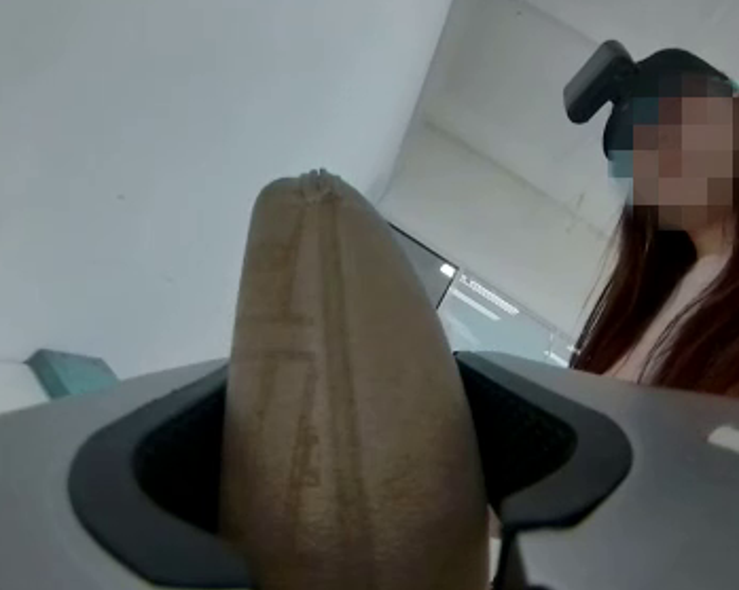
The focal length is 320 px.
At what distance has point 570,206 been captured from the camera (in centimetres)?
229.7

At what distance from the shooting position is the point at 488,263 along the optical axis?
3.214 metres

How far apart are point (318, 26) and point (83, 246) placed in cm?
61.6

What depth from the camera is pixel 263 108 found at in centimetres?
56.6

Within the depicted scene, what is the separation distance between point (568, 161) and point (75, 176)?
261.3cm

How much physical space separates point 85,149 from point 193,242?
39.6 cm

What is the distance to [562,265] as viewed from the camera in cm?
287.8

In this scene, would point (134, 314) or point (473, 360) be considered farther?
point (134, 314)

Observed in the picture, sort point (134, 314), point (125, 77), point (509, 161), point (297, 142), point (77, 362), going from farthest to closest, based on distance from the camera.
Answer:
1. point (509, 161)
2. point (297, 142)
3. point (134, 314)
4. point (77, 362)
5. point (125, 77)

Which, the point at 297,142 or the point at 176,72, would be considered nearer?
the point at 176,72

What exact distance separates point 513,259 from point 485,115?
1532 millimetres

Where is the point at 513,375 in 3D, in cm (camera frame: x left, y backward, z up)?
(-3.8, -8.6, -2.3)

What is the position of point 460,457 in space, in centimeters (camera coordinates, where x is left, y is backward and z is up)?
(-2.2, -7.8, -4.1)

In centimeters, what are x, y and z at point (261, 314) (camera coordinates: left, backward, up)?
(2.8, -8.3, -0.6)

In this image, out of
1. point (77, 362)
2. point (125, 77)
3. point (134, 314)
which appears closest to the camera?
point (125, 77)

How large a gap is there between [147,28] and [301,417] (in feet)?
1.460

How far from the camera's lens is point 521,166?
2.245 metres

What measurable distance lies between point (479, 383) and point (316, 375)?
1.80 inches

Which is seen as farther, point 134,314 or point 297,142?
point 297,142

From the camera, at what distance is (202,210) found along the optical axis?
62.4cm

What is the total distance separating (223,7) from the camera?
0.300 metres

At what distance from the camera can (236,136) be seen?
0.550 meters

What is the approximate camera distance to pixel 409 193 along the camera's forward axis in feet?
9.634
